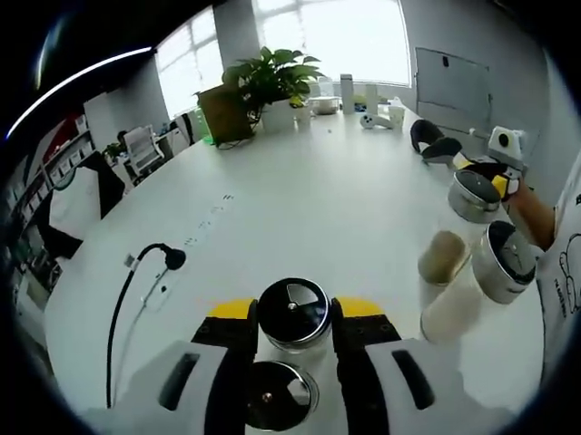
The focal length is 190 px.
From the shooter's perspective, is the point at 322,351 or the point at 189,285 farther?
the point at 189,285

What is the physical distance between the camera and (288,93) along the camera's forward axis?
63.3 cm

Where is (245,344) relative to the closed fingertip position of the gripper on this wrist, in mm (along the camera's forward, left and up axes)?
(-62, 18, -2)

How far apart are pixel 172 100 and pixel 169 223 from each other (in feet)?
12.621

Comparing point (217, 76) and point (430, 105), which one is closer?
point (430, 105)

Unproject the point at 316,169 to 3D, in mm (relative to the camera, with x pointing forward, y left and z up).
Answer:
(420, -45, 102)

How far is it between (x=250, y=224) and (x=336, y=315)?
9.41 inches

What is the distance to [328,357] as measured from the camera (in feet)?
0.461

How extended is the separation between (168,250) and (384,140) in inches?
25.03

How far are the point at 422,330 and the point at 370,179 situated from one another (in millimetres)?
293

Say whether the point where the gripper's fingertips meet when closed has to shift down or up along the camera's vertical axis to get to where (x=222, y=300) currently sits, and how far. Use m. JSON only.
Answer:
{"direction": "down", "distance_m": 0.053}

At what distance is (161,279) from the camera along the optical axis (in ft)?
0.755

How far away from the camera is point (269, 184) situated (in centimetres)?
39.7

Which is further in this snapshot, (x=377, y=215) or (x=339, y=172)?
(x=339, y=172)

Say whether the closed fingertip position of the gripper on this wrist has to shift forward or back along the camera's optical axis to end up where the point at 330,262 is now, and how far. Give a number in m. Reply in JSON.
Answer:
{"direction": "forward", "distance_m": 0.103}

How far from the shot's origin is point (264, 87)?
23.46 inches

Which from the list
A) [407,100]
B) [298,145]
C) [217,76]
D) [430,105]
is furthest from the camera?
[217,76]

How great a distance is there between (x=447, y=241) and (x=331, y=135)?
1.807 feet

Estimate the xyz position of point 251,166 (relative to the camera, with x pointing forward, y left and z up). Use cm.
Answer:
(48.9, 12.1, 13.1)

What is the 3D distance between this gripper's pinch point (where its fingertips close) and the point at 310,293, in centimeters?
2.1

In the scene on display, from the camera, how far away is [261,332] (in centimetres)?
16.7

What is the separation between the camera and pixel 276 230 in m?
0.285

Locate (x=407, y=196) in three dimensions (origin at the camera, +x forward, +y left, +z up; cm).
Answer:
(30.5, -20.2, 3.5)

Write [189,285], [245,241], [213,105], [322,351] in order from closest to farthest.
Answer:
[322,351], [189,285], [245,241], [213,105]

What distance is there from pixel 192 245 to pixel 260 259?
13.3 centimetres

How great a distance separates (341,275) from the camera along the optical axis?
210mm

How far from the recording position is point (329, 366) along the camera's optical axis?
0.133 meters
